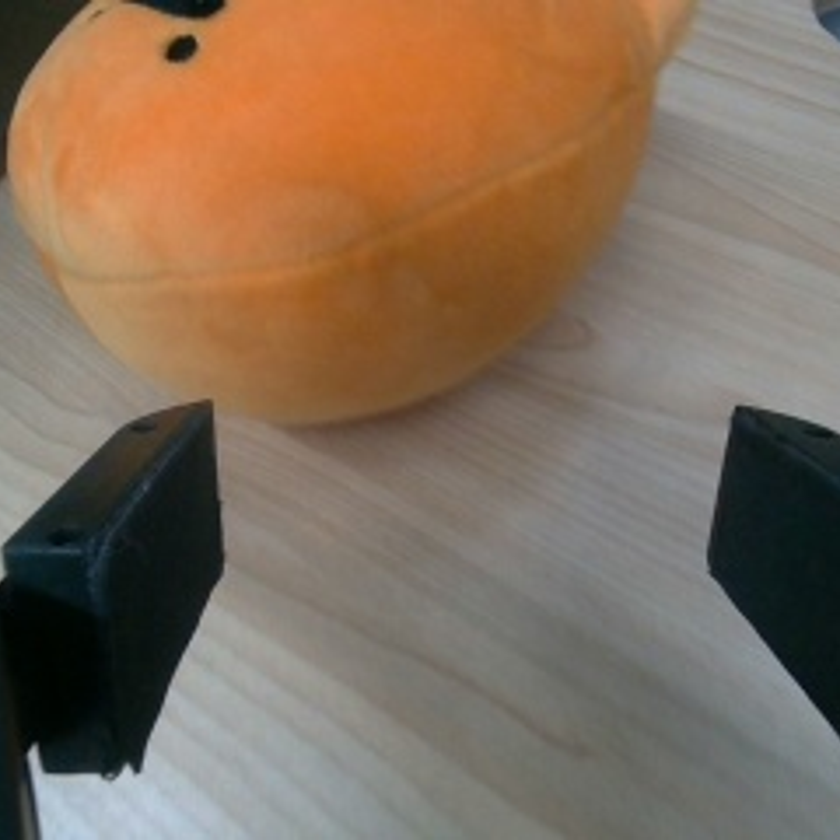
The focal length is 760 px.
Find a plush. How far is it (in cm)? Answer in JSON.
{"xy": [323, 176], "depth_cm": 12.7}
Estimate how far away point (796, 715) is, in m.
0.162
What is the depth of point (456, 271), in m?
0.141
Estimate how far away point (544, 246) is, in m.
0.147
